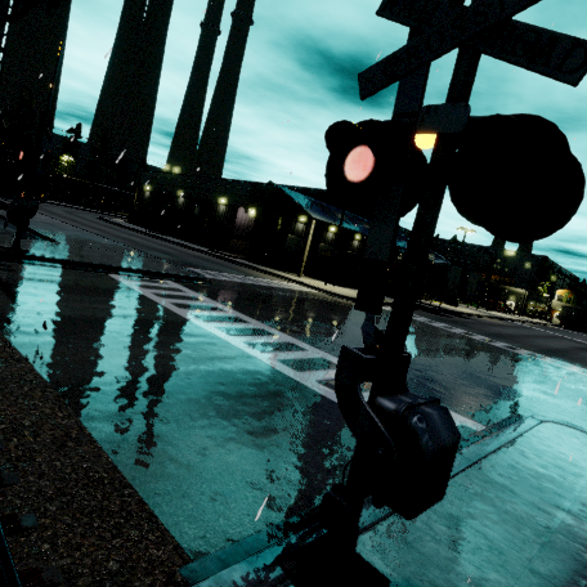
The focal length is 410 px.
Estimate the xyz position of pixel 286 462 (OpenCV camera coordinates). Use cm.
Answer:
(-7, 230, 574)

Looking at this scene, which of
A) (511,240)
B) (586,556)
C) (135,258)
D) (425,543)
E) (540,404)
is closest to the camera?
(511,240)

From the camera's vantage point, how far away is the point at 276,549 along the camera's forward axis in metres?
3.71

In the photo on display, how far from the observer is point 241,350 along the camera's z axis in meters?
10.6

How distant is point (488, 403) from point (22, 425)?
410 inches

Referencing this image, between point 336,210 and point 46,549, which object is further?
point 336,210

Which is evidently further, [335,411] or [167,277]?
[167,277]

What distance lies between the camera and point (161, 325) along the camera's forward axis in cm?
1131

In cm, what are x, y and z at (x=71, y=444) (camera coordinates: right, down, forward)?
(-252, 172, 501)

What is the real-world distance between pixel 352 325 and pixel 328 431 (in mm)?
12087

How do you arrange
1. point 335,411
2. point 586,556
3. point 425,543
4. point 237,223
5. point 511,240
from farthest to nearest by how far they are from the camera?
point 237,223 > point 335,411 > point 586,556 > point 425,543 > point 511,240

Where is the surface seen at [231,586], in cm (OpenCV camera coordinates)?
(-46, 220, 324)

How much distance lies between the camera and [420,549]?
4125 mm

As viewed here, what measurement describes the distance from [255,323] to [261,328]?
0.63 meters

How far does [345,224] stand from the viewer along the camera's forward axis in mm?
40378

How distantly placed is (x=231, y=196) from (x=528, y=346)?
32.2 m

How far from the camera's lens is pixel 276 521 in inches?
177

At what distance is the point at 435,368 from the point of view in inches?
542

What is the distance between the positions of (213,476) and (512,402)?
9.97 m

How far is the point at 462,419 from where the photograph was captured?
363 inches

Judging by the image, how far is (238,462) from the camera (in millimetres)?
5492

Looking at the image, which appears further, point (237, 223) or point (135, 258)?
point (237, 223)

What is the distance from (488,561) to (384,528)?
3.54 feet
